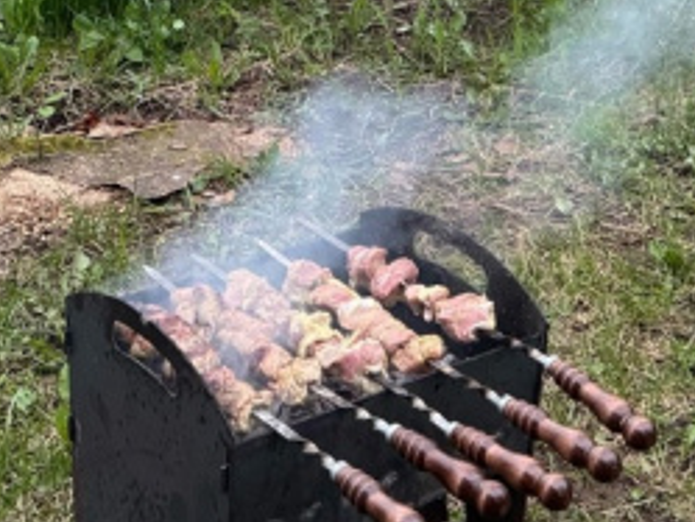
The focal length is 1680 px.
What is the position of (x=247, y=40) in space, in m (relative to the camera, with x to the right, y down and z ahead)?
(-0.28, -0.61, 4.62)

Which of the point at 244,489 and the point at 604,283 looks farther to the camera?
the point at 604,283

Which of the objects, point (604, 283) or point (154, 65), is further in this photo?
point (154, 65)

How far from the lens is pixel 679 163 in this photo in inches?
158

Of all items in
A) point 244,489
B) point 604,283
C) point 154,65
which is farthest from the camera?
point 154,65

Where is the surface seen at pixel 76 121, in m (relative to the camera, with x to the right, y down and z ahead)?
(-0.69, -0.36, 4.30)

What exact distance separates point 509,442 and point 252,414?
0.40 m

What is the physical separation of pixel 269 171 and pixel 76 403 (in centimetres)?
157

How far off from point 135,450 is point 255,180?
1.68m

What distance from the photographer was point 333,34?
4.63 metres

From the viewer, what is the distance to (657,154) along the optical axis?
407cm

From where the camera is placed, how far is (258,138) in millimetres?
4167

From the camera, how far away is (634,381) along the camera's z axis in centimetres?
325

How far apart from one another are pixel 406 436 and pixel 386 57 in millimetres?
2518

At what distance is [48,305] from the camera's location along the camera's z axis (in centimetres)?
348

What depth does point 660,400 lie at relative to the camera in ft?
10.5

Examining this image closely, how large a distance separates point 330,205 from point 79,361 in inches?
57.8

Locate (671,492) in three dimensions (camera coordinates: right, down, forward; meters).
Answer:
(0.58, 0.41, 2.97)

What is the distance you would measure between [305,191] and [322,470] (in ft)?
5.57

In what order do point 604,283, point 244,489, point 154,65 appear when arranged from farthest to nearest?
point 154,65, point 604,283, point 244,489

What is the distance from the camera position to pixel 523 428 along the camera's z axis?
2.35m

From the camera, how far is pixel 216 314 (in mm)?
2530
